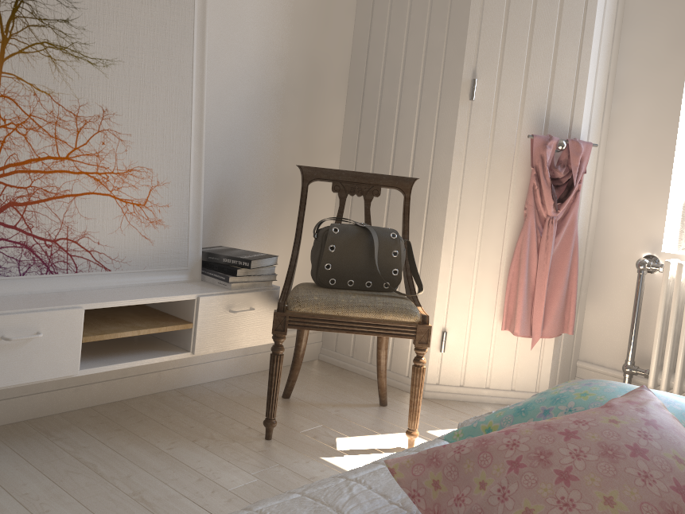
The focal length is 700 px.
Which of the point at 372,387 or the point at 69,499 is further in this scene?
the point at 372,387

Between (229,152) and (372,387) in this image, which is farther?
(372,387)

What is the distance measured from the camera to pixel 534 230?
2785 millimetres

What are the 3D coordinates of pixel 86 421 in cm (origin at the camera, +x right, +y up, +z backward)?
(-83, -53, -234)

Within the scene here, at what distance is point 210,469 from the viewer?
2.09 metres

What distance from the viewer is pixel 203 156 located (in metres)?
2.49

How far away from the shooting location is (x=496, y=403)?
115 inches

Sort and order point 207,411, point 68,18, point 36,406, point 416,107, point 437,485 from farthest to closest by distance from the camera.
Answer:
1. point 416,107
2. point 207,411
3. point 36,406
4. point 68,18
5. point 437,485

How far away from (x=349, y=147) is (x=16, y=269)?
1.56 metres

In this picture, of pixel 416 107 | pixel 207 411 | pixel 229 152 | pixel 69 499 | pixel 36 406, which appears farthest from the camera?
pixel 416 107

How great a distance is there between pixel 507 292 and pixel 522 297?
62 mm

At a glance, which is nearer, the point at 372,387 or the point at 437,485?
the point at 437,485

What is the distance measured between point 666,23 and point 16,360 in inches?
106

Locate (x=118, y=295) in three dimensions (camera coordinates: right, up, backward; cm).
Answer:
(-68, -12, -218)

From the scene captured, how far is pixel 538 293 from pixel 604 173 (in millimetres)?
661

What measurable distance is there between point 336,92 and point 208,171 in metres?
0.77

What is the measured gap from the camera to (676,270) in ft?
8.87

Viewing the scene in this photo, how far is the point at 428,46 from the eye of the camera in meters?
2.85

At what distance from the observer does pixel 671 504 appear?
2.24ft

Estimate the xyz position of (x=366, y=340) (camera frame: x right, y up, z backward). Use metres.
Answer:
(0.11, -0.37, -3.13)

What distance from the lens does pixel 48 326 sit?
1.95m

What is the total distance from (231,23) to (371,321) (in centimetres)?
125

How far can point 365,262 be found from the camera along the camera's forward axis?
7.97 ft
